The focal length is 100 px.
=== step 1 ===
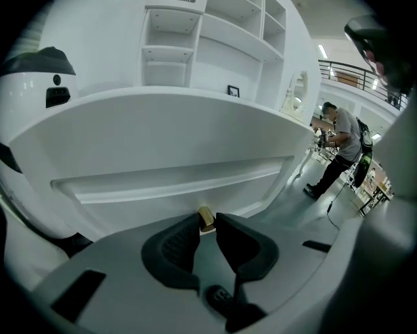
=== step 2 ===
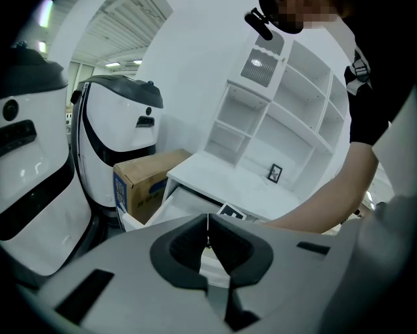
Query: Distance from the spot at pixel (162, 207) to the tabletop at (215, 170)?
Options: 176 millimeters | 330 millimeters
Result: 330 millimeters
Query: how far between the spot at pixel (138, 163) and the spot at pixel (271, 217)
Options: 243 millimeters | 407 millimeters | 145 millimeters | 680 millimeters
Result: 680 millimeters
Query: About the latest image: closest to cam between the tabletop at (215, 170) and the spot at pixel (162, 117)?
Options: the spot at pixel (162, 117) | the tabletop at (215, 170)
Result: the tabletop at (215, 170)
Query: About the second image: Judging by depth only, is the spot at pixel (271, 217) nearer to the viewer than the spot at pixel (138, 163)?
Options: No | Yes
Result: Yes
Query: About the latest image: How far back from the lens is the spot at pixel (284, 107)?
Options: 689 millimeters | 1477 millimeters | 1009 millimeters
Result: 689 millimeters
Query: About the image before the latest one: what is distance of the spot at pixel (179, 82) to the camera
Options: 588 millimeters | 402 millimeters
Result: 588 millimeters
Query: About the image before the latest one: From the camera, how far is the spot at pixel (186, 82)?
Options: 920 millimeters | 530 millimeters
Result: 530 millimeters
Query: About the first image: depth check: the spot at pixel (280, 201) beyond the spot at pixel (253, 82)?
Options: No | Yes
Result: Yes
